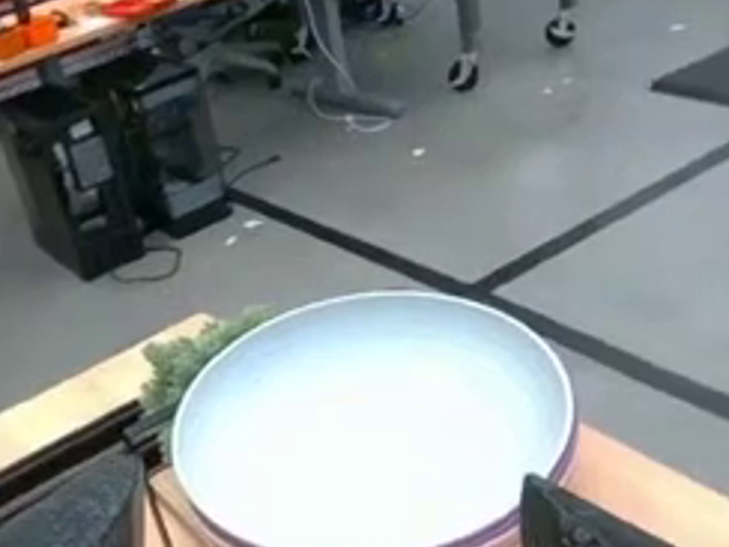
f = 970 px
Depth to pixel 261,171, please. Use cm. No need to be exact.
363 centimetres
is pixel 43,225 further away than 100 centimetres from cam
Yes
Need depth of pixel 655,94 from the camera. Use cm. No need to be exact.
369 centimetres
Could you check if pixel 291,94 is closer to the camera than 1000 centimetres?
Yes
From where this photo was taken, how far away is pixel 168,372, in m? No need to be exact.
0.69 metres
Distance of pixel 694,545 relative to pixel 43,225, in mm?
3046 millimetres
